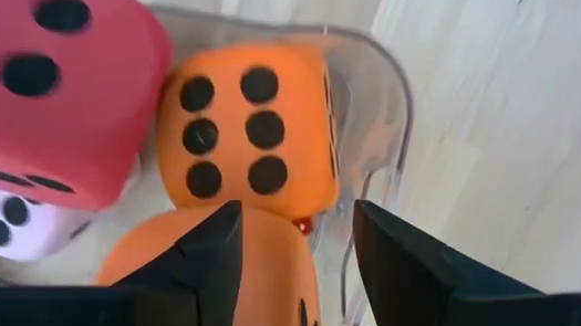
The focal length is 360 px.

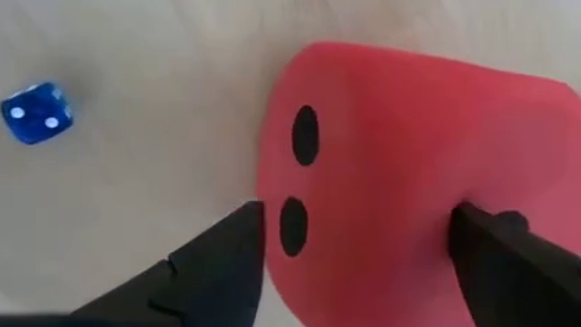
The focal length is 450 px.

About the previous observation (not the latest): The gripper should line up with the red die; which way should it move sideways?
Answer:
left
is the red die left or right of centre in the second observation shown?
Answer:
right
